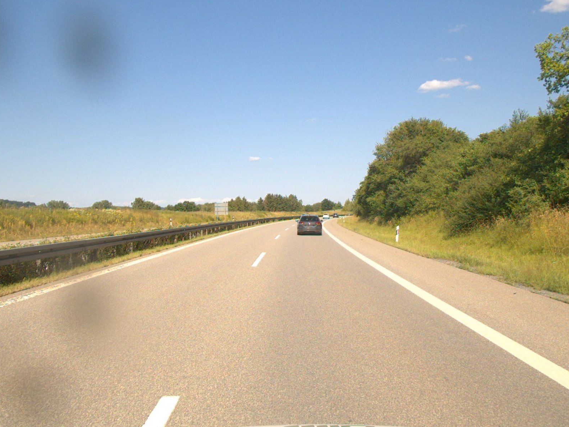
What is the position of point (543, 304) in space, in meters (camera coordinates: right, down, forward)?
(4.49, 1.51, 9.91)

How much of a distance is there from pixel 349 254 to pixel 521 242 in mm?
6960

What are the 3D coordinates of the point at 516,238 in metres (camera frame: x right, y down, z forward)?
(9.49, 0.96, 23.38)

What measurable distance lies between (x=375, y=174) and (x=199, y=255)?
54574mm

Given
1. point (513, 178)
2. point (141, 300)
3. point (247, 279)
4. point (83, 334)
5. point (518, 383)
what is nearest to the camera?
point (518, 383)

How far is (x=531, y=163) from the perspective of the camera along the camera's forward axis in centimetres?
2536

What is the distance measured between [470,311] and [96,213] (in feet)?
219

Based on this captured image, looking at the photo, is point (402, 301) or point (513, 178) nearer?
point (402, 301)

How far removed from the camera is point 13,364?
19.0ft

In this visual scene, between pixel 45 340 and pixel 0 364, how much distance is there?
1.02 m

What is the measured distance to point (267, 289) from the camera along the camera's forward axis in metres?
11.7

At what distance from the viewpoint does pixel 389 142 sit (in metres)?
68.1

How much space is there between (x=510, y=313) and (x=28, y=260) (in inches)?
398

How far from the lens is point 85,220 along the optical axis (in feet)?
209

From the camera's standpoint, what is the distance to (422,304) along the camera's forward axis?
987 centimetres

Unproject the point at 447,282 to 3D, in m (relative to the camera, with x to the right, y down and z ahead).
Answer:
(3.73, 1.50, 13.16)

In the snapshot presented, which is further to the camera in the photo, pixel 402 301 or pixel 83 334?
pixel 402 301

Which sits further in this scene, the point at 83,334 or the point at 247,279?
the point at 247,279

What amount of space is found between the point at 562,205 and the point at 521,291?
1274 cm

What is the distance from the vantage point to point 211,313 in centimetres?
869

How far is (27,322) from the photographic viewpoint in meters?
7.99

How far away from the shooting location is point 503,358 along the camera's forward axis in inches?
243

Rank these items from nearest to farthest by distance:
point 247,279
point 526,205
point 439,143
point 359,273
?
point 247,279 → point 359,273 → point 526,205 → point 439,143
